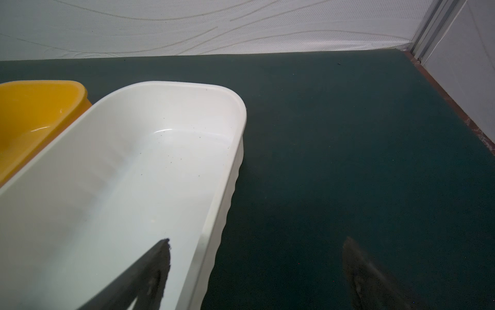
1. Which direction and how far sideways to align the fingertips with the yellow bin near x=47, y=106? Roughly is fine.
left: 30 centimetres
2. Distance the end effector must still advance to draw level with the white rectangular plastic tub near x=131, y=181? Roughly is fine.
10 centimetres
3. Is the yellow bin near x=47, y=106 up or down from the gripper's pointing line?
up
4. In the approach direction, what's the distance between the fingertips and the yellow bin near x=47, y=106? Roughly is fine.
19 centimetres
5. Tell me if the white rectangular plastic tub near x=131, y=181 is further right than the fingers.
no
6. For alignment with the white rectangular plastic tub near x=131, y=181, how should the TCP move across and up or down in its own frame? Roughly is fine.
left: 14 centimetres, then down: 3 centimetres
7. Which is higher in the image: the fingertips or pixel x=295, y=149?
pixel x=295, y=149
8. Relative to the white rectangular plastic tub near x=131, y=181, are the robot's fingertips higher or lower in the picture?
lower
